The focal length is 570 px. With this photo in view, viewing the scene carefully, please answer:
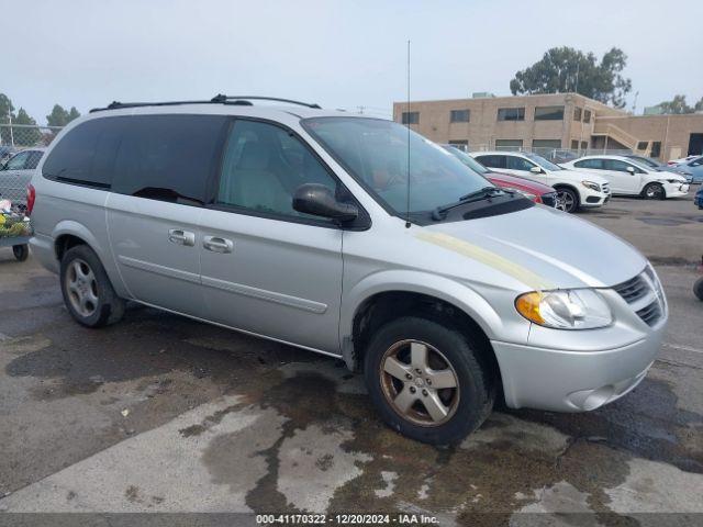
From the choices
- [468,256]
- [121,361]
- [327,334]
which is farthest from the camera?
[121,361]

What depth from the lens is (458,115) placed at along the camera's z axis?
5328 cm

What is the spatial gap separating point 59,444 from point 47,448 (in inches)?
2.5

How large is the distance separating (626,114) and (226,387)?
70936 mm

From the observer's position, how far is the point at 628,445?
3232mm

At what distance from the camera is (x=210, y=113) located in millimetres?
4094

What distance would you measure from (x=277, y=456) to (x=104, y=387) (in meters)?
1.56

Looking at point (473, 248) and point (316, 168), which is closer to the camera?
point (473, 248)

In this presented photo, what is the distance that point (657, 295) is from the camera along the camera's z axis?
3.28m

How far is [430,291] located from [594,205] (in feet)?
43.1

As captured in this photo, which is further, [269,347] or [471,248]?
[269,347]

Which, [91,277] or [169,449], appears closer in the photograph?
[169,449]

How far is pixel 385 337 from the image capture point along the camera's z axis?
3209 millimetres

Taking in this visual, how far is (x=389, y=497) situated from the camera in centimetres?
275

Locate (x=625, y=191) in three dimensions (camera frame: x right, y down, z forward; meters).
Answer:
(9.09, -2.39, 18.94)

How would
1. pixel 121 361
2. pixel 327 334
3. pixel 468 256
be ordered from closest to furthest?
pixel 468 256
pixel 327 334
pixel 121 361

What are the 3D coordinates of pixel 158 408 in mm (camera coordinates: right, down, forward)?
(-1225, 925, 3627)

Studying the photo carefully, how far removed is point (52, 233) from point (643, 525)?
4.85 m

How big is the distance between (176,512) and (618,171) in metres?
19.5

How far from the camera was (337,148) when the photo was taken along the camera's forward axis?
3.56m

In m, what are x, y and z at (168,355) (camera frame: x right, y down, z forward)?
(-1.44, 0.72, 4.50)

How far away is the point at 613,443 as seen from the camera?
3.25m

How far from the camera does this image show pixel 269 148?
378cm
